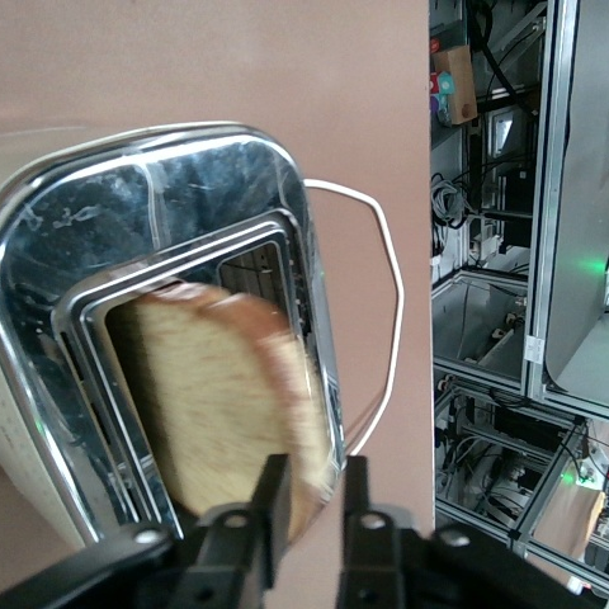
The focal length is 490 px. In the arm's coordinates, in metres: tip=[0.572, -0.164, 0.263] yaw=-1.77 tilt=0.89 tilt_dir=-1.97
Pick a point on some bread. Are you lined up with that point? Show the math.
Bread: at (216, 367)
Where the gripper would land if lowered vertically: (310, 479)
Offset right in the image ≈ -0.002 m
Offset up in the image ≈ 0.030 m
Image right, in the arm's axes = (cos(yaw), sin(yaw)) = (cos(-1.77), sin(-1.77)) = (-0.198, -0.980)
Image up, in the arm's axes = (-sin(yaw), cos(yaw)) = (0.980, -0.198)
Move = offset right · image right + offset up · image up = -0.002 · (-0.198, -0.980) + 0.030 · (0.980, -0.198) = (0.030, -0.004) m
Goal = tip + move = (0.572, -0.164) + (0.030, -0.004) = (0.602, -0.168) m
Distance to move = √(0.030² + (-0.004)²) = 0.030 m
Lined up (within 0.02 m)? 0.030 ≥ 0.02, so no
